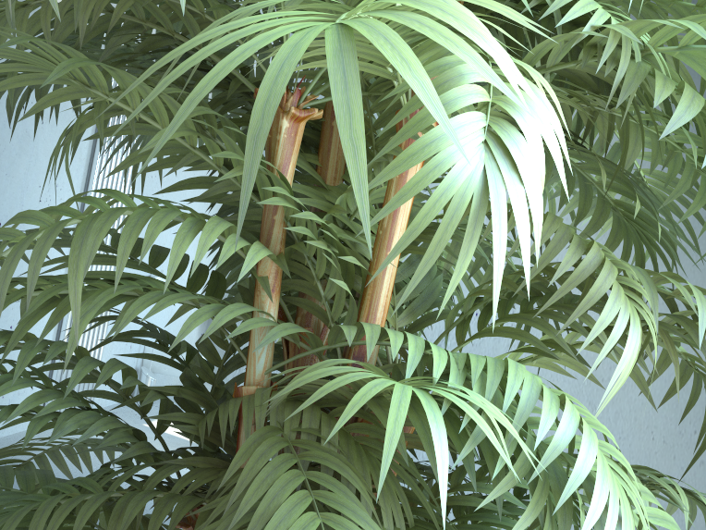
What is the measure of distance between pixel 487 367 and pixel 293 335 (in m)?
0.20

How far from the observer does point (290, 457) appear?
608 mm

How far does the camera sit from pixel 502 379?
0.67 metres

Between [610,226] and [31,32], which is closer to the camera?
[31,32]

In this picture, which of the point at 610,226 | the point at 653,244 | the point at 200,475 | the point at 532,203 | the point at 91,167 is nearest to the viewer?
the point at 532,203

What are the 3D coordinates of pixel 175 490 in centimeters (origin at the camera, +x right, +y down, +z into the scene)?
(-15, 19, 69)

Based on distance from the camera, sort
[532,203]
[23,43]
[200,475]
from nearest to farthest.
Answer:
[532,203], [23,43], [200,475]

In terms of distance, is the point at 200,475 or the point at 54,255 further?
the point at 54,255

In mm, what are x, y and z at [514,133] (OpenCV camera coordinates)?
(86, -70, 433)

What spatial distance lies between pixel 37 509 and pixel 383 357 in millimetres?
388

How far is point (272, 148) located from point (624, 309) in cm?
32

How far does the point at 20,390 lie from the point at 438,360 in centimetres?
159

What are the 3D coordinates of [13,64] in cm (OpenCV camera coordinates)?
(-28, -17, 67)

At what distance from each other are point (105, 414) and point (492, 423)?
0.38m

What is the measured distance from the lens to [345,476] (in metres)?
0.60

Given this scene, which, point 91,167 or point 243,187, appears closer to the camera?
point 243,187

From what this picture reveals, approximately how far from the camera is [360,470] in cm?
62

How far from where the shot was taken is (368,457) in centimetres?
64

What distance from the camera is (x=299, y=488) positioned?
0.63 metres

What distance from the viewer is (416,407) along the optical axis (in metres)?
0.62

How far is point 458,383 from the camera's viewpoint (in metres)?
0.59

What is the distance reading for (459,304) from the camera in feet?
2.47

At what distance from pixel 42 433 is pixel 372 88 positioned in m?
1.50
